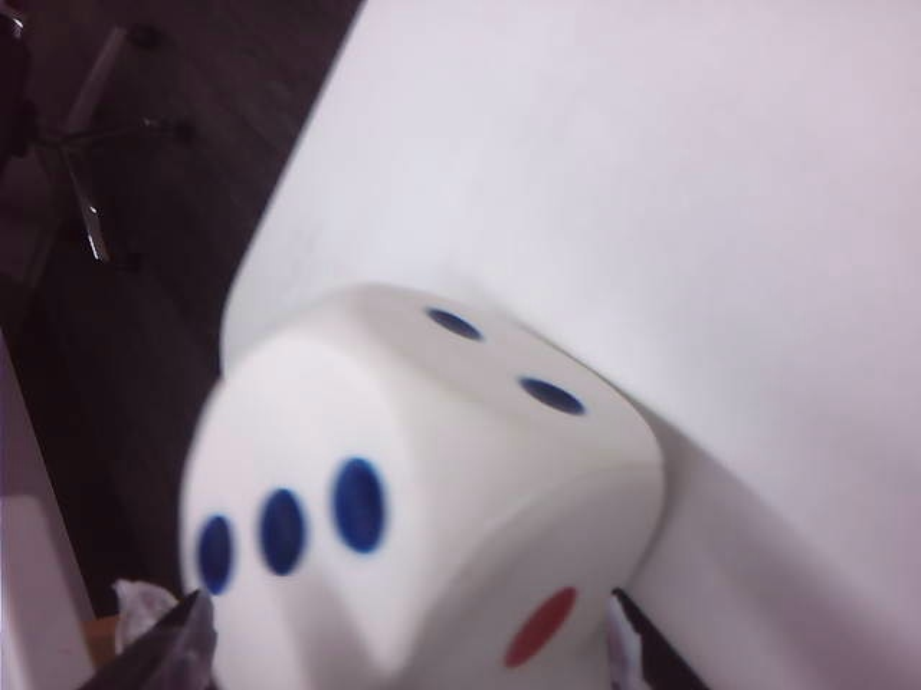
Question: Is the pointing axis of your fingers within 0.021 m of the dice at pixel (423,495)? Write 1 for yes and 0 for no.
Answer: 1

